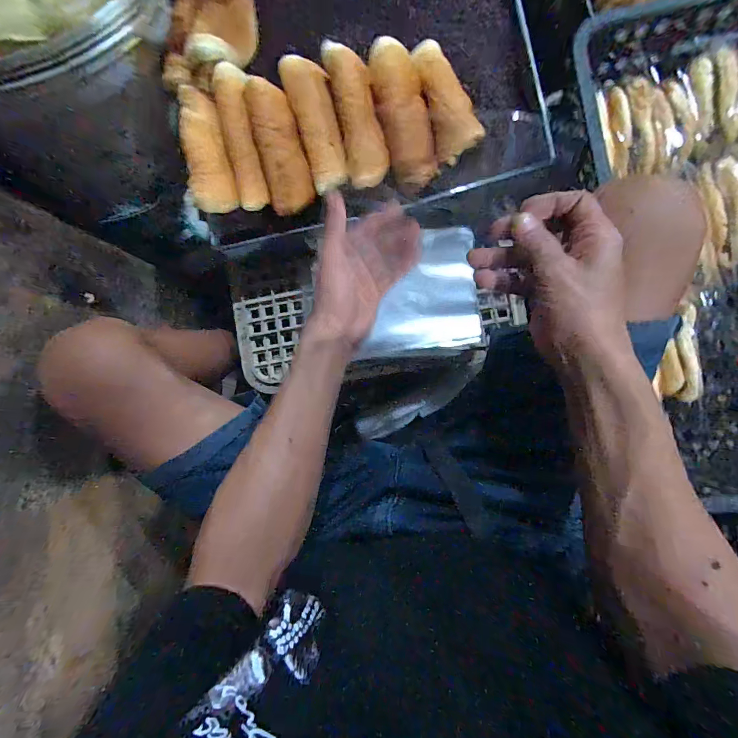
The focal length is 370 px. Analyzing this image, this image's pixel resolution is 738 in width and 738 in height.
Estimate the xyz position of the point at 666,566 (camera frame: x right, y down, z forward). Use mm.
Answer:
(181, 121, 235)

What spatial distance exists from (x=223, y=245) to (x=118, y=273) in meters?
0.138

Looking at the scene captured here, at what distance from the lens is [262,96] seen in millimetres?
433

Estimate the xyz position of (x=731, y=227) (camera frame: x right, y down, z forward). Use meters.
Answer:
(0.483, -0.190, 0.512)

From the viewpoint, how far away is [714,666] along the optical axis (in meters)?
0.217

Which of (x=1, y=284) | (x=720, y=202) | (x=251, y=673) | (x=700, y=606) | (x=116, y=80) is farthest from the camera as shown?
(x=720, y=202)

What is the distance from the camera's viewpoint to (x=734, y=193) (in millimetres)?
499

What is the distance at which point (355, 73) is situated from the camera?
0.417 m

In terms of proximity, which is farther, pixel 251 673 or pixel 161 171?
pixel 161 171

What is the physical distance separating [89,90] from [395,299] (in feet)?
1.391

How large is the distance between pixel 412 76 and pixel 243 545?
50.4 centimetres

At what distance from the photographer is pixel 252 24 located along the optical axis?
1.552 feet

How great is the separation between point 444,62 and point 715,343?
0.549 metres

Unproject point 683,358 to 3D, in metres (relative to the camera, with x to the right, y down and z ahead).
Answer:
(0.398, -0.014, 0.486)

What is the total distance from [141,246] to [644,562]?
0.649 meters

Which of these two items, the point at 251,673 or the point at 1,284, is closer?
the point at 251,673

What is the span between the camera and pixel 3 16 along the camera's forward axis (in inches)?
18.66

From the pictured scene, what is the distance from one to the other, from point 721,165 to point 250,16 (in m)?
0.646

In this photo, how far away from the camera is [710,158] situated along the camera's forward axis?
1.684 ft

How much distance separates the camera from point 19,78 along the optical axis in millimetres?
358

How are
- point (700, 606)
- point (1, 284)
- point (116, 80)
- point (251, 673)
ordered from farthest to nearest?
point (116, 80) > point (1, 284) > point (700, 606) > point (251, 673)

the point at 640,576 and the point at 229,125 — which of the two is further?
the point at 229,125

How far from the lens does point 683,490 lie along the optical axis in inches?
9.45
